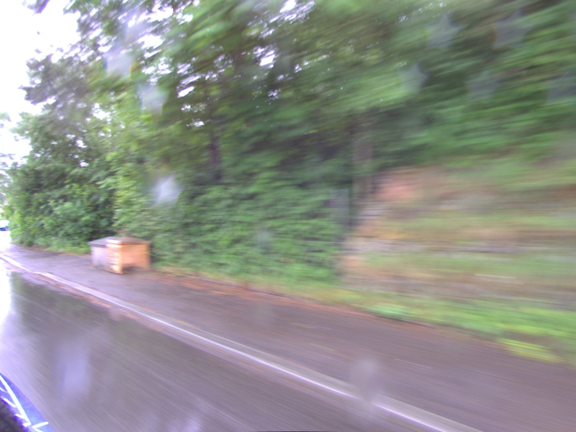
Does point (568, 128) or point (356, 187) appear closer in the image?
point (568, 128)

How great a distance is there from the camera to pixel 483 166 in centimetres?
486

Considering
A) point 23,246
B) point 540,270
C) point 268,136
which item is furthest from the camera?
point 23,246

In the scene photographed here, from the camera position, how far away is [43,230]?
17.3m

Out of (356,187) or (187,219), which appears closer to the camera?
(356,187)

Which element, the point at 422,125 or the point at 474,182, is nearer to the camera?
the point at 474,182

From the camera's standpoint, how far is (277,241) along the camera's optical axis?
6.73 metres

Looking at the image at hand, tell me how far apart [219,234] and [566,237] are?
6.17m

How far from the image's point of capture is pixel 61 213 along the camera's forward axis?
14.6 meters

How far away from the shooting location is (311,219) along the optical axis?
6149mm

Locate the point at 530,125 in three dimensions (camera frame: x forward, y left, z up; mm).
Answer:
(4394, -3013, 1092)

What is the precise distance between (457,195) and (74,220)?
602 inches

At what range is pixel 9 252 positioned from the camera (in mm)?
15765

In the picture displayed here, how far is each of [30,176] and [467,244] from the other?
20011 millimetres

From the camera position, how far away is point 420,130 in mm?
5761

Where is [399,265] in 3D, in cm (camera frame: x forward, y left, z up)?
(484, -151, -65)

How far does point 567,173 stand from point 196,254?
7.23 m

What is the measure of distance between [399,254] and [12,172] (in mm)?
18157

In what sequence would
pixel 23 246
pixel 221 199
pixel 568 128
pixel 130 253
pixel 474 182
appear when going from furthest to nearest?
1. pixel 23 246
2. pixel 130 253
3. pixel 221 199
4. pixel 474 182
5. pixel 568 128

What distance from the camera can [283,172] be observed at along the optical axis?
269 inches

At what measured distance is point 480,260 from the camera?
14.0 ft

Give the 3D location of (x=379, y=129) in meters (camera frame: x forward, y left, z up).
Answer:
(5.69, -1.47, 1.34)

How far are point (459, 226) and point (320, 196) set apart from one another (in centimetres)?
225
